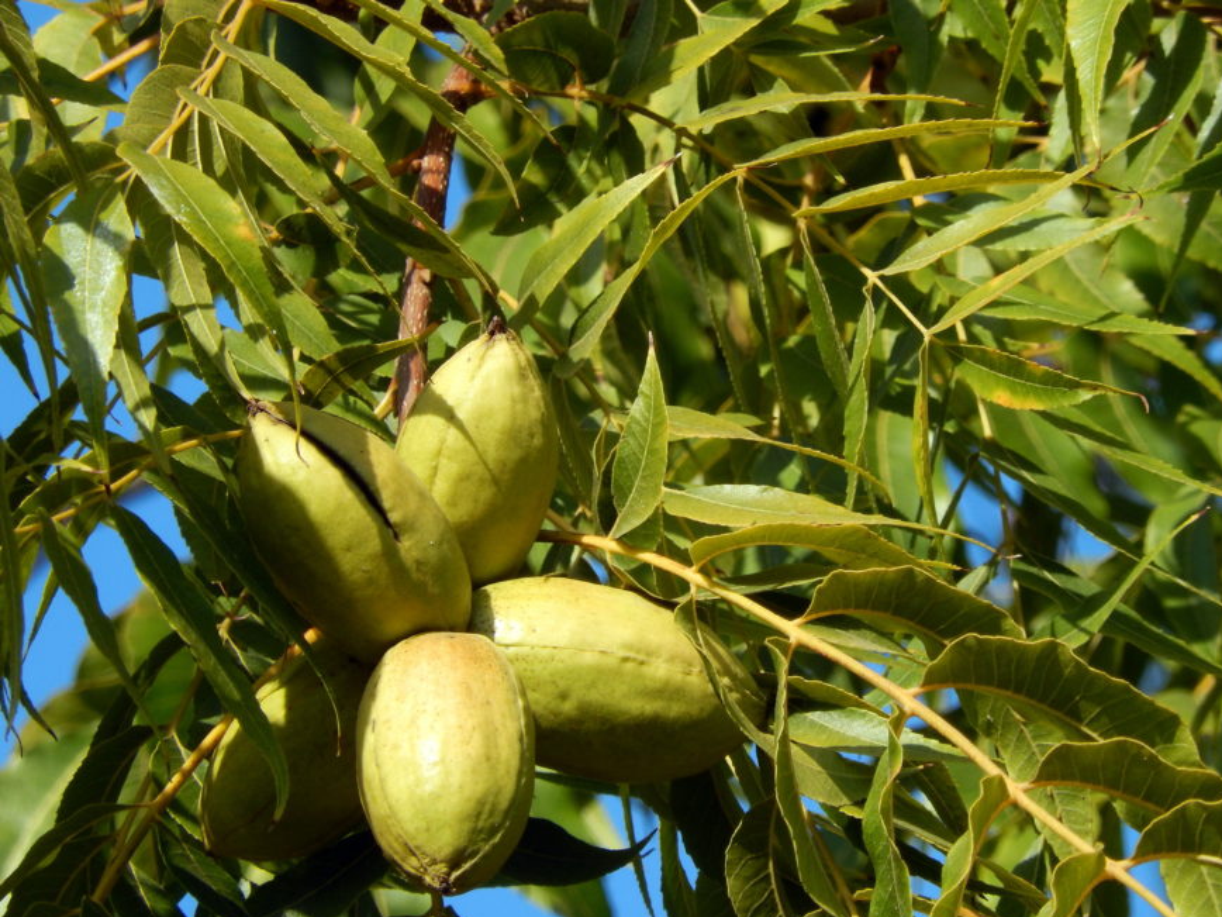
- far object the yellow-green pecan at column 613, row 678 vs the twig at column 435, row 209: the twig
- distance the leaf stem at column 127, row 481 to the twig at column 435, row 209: 104 mm
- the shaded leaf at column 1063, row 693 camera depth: 404 mm
